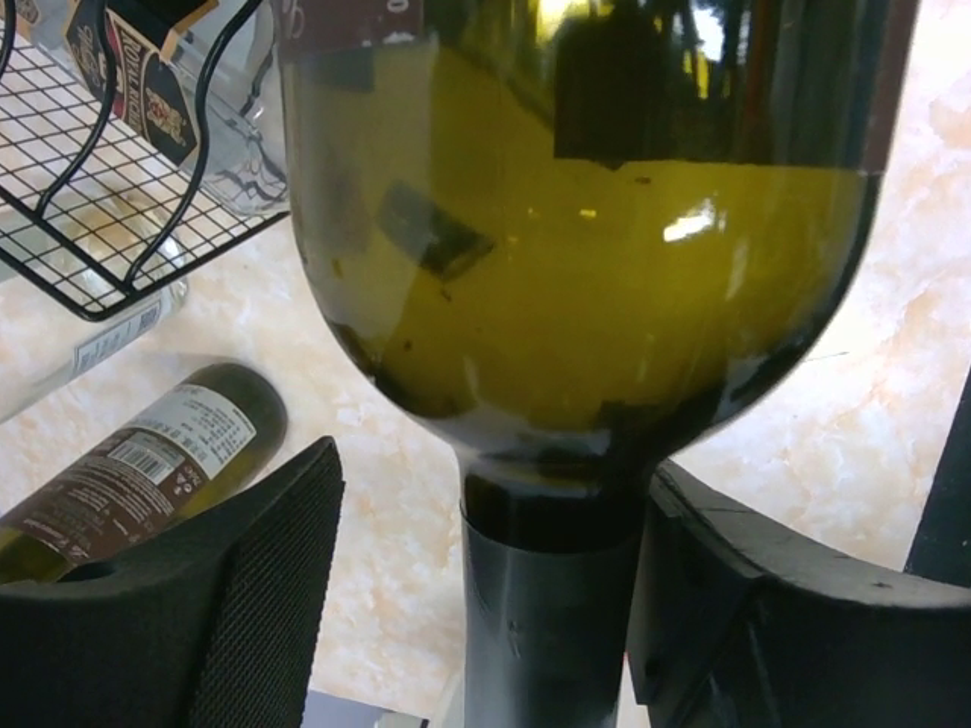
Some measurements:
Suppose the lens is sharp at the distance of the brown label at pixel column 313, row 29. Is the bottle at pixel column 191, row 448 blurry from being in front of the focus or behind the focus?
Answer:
behind the focus
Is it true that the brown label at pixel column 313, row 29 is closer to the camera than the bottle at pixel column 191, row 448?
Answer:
yes
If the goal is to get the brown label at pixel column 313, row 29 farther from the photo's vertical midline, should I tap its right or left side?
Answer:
right
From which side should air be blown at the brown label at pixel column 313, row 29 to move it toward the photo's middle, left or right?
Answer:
left
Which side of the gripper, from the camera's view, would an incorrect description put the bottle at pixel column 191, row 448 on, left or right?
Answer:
right
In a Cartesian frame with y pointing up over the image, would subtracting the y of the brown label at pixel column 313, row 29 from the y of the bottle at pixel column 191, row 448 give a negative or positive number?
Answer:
negative
